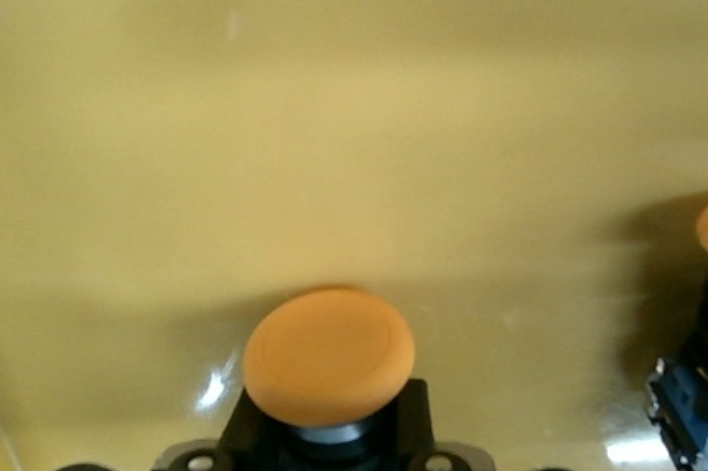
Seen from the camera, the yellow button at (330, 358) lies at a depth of 0.14 m.
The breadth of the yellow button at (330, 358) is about 0.04 m.
